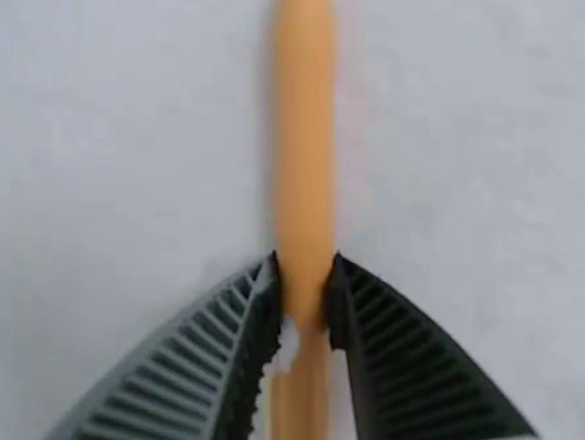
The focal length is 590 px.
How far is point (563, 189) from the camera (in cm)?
13.1
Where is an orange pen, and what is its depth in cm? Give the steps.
Location: (302, 103)
Edges: (275, 214), (334, 214)
Apparent size = 334 - 275 = 59 px
True size ~ 1.3 cm
Distance = focal length * true size / apparent size = 590 * 1.3 / 59 = 13.0 cm
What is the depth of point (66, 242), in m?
0.144
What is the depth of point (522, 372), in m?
0.148
